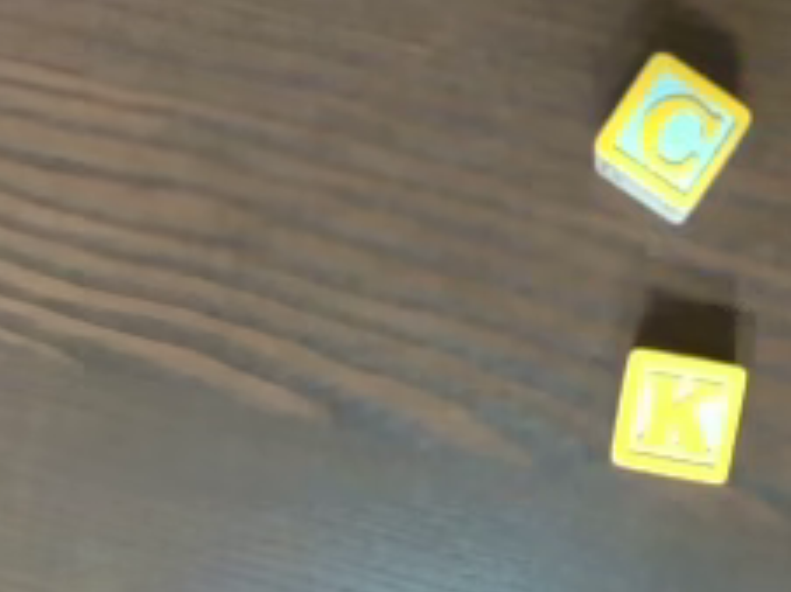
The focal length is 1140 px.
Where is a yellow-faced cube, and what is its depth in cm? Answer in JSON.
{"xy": [666, 141], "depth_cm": 28.4}
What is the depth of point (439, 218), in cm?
31.9
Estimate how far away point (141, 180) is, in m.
0.323
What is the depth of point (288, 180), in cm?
32.1
